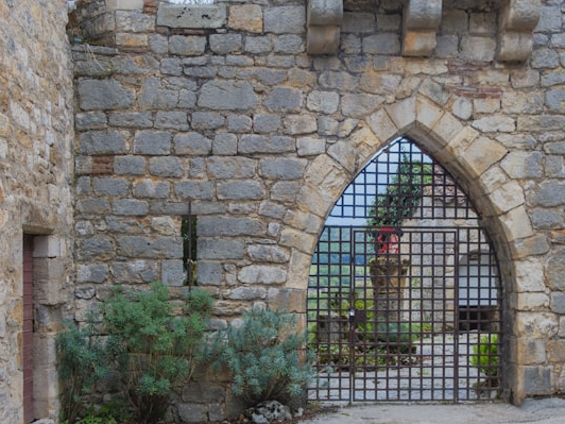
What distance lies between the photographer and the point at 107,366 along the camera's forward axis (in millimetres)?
6402

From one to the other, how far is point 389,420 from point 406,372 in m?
2.76

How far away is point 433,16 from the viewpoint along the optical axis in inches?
261

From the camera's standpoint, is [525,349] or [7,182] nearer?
[7,182]

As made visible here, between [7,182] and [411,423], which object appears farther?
[411,423]

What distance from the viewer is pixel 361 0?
22.5 feet

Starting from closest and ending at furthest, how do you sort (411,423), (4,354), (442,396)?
(4,354) → (411,423) → (442,396)

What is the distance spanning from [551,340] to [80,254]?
12.6 ft

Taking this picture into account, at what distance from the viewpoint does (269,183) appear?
22.5ft

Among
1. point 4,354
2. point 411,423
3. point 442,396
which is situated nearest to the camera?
point 4,354

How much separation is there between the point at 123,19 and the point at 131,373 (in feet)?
9.06

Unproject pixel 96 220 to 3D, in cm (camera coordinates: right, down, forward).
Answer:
(-145, 6, 685)

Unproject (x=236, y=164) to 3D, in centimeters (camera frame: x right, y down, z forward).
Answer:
(-36, -38, 684)

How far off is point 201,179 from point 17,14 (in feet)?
6.50

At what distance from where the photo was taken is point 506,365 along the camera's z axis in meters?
7.32

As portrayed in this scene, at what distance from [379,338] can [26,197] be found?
5254 mm

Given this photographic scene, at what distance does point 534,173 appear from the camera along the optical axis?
22.8 feet

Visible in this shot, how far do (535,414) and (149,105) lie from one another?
387 cm

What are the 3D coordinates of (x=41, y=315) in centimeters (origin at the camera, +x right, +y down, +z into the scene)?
(-166, 71, 611)

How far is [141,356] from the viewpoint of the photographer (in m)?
6.60

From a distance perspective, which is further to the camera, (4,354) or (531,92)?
(531,92)

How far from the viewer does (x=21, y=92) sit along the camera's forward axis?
5.50m

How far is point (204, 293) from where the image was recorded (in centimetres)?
666
